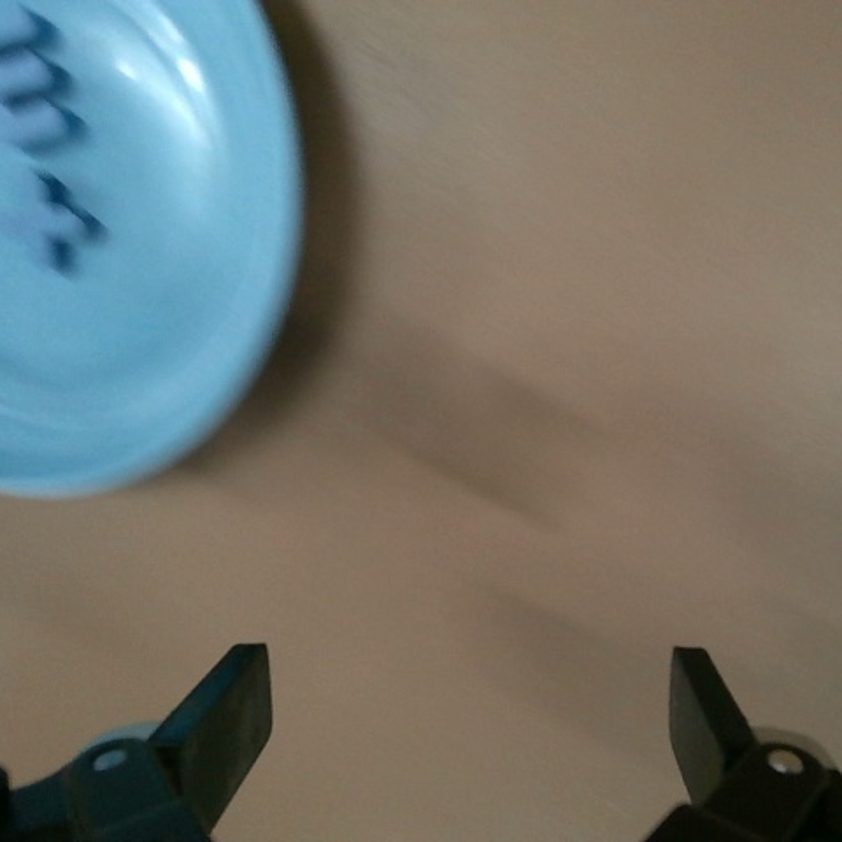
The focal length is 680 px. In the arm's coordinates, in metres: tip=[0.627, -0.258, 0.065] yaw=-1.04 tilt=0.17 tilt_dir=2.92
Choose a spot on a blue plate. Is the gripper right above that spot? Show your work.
Blue plate: pixel (114, 320)
Going straight down, the gripper lands at: (505, 568)
Error right in the picture ≈ -0.128 m
Error up in the picture ≈ 0.086 m
Picture right, in the arm's axes = (cos(yaw), sin(yaw)) = (cos(-1.04), sin(-1.04)) = (0.506, -0.862)
Picture up, in the arm's axes = (-sin(yaw), cos(yaw)) = (0.862, 0.506)
Move = error right × picture right + error up × picture up = -0.128 × (0.506, -0.862) + 0.086 × (0.862, 0.506) = (0.009, 0.154) m
Target = tip + move = (0.627, -0.258) + (0.009, 0.154) = (0.636, -0.104) m
Length of the move = √(0.009² + 0.154²) = 0.154 m
Lined up (within 0.02 m)? 0.154 ≥ 0.02, so no
